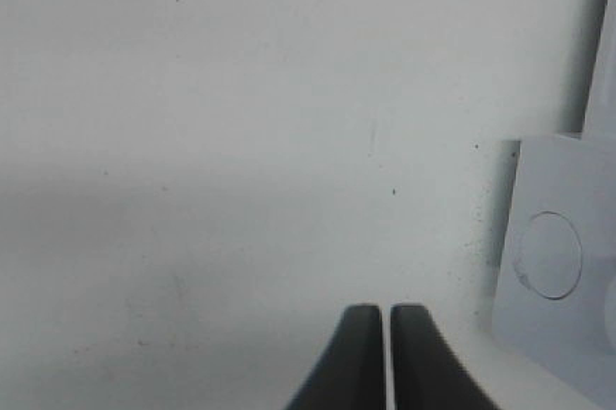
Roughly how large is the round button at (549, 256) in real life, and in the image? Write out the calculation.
True size ≈ 3.4 cm
Endpoints: (540, 295), (560, 215)
Size in pixels = sqrt((560 - 540)^2 + (295 - 215)^2) = 82 px
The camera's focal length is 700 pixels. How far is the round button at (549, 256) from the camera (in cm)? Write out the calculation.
Distance = focal length * true size / size in pixels = 700 * 3.4 / 82 = 29.0 cm
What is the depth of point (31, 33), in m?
0.218
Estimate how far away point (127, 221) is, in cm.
24.6
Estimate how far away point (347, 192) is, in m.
0.286
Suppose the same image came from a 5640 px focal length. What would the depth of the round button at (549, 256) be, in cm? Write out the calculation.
Distance = focal length * true size / size in pixels = 5640 * 3.4 / 82 = 233.9 cm
